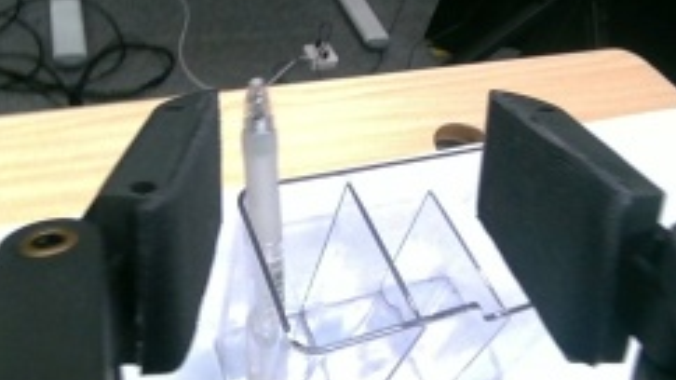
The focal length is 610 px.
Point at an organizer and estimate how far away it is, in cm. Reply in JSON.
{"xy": [350, 350], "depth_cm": 17.3}
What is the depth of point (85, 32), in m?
1.34
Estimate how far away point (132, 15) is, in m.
1.42
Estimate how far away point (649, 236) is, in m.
0.08
